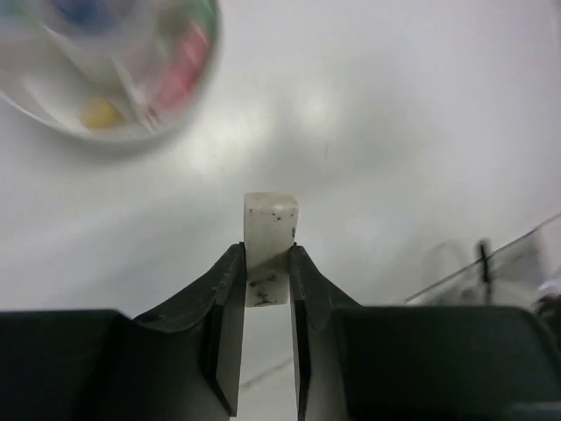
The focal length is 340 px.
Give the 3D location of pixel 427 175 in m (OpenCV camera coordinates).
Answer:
(0.163, -0.040, 0.389)

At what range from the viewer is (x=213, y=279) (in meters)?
0.103

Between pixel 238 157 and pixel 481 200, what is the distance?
0.978 ft

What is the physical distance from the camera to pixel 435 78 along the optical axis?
386 millimetres

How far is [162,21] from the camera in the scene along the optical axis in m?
0.215

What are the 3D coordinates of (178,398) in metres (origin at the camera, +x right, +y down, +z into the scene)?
(-0.019, 0.034, 0.062)

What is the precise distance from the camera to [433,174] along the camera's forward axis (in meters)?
0.392

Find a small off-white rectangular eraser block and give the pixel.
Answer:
(271, 218)

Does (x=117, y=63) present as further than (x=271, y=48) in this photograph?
No

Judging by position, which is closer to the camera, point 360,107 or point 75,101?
point 75,101

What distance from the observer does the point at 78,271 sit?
292mm

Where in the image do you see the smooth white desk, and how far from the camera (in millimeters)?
(411, 122), 380 millimeters

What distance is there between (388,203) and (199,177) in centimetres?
20.3

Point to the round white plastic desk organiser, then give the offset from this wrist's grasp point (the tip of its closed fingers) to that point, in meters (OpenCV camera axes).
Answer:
(166,122), offset (-0.070, -0.076, 0.075)

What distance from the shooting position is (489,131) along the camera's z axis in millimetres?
412

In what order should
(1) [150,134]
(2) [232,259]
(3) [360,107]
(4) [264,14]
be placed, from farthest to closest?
(3) [360,107] > (4) [264,14] > (1) [150,134] > (2) [232,259]

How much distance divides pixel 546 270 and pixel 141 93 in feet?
1.615

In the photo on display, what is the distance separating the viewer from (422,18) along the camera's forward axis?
0.376m

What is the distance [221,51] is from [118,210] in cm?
17.2

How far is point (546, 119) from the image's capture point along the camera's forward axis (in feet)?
1.433
